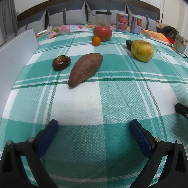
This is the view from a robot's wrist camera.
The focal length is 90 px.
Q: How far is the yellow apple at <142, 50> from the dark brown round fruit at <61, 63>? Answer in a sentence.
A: distance from the yellow apple at <142, 50> to the dark brown round fruit at <61, 63> is roughly 0.191 meters
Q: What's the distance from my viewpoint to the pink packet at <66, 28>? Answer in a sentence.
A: Relative to the camera, the pink packet at <66, 28> sits at a depth of 0.353 meters.
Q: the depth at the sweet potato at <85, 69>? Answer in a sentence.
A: The distance between the lens and the sweet potato at <85, 69> is 0.141 meters.
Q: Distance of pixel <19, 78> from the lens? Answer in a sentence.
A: Looking through the camera, pixel <19, 78> is about 0.178 meters away.
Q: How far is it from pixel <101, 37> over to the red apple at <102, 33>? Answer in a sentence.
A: The actual distance between pixel <101, 37> and the red apple at <102, 33> is close to 0.016 meters.
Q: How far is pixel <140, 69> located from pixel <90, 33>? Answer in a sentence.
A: The distance of pixel <140, 69> from pixel <90, 33> is about 0.318 meters.
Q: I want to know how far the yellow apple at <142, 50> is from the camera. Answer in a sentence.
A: The camera is separated from the yellow apple at <142, 50> by 0.177 meters.
